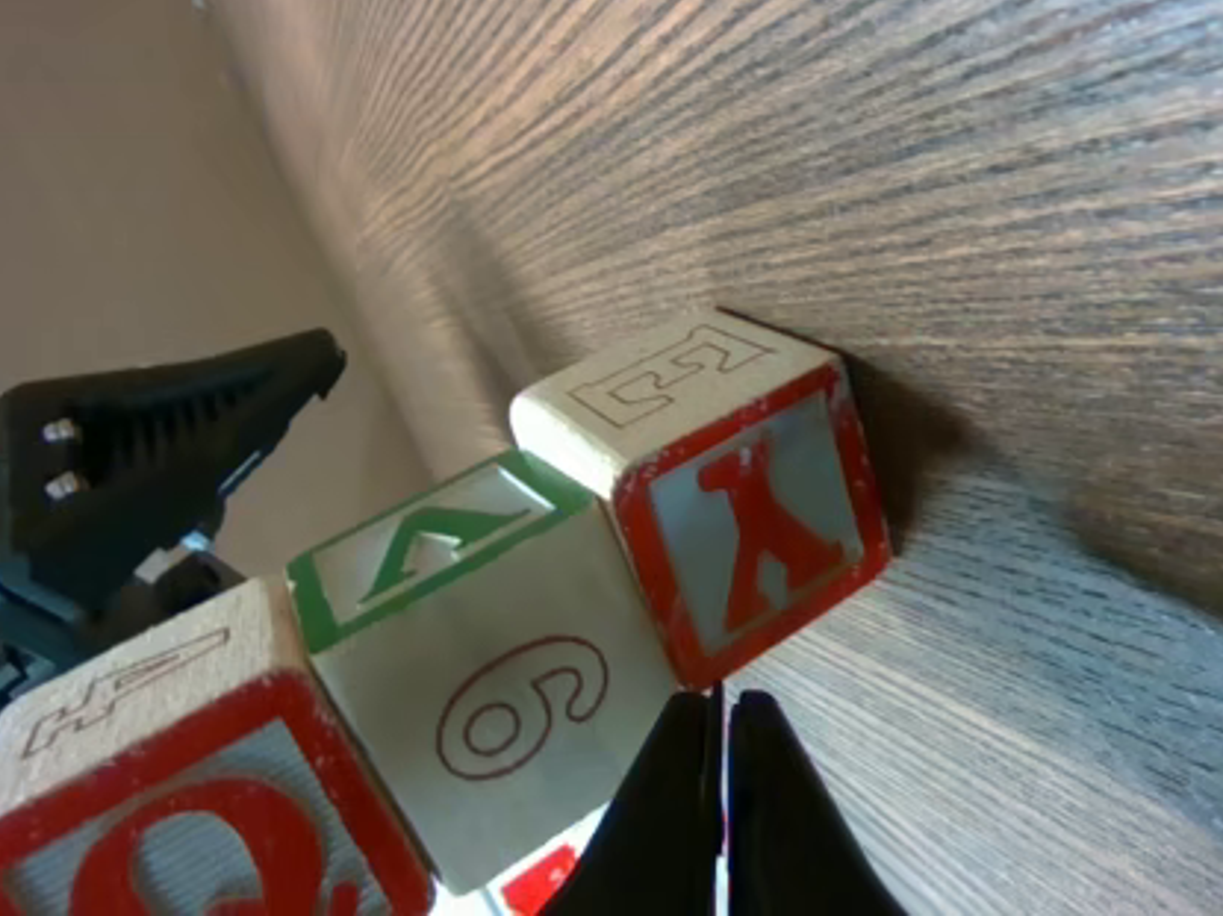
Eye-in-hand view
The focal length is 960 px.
Q1. Would a ruler show the wooden letter cube seen at (696, 425) as wider than 2 inches? (Y/N)
A1. N.

Q2. depth from camera for the wooden letter cube seen at (696, 425)
Answer in inches. Tell me briefly.
A2. The z-distance from the camera to the wooden letter cube seen at (696, 425) is 3.8 inches.

